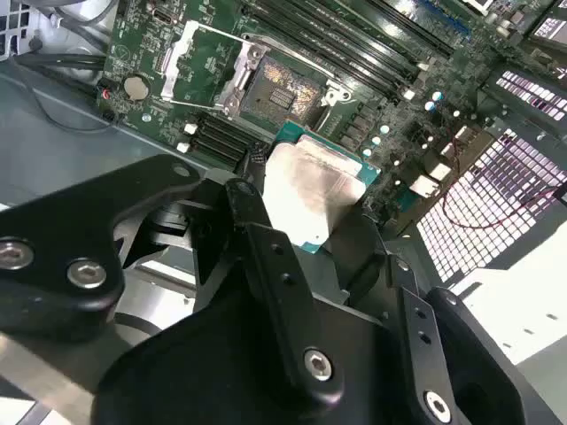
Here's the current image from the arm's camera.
which one is more distant the spot at (20, 175) or the spot at (152, 314)

spot at (152, 314)

Could you figure out which of the spot at (296, 214) and the spot at (477, 135) is farther away?

spot at (477, 135)

If I'm looking through this camera, how far away is the spot at (370, 231)? Use inches. Digits only.

5.2

Find the distance between the spot at (296, 214) and the spot at (477, 135). Use inches. Digits only.

9.1

The spot at (152, 314) to the spot at (506, 25), how far? Use inches. Digits only.

15.6

How far does the spot at (164, 277) lie from the point of view of this shot? Use inches. Digits only.

8.7

Camera distance of the spot at (506, 25)? Use inches. Digits only.

8.6

